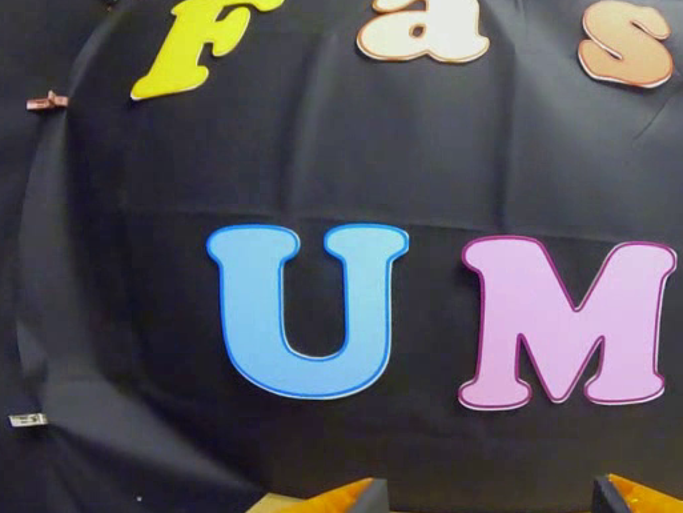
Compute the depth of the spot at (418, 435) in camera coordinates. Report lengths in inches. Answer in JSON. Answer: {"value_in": 25.6}
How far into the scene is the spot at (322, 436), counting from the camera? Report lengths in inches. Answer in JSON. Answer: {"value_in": 27.5}
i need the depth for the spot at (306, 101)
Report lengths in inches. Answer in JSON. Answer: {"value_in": 26.7}
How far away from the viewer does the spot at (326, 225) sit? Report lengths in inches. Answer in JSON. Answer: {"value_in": 26.4}
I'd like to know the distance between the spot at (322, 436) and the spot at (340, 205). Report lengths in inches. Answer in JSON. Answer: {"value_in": 17.2}
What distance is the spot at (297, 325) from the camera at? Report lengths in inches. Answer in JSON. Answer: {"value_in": 26.7}
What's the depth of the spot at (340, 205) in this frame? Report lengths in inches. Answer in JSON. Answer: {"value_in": 26.2}
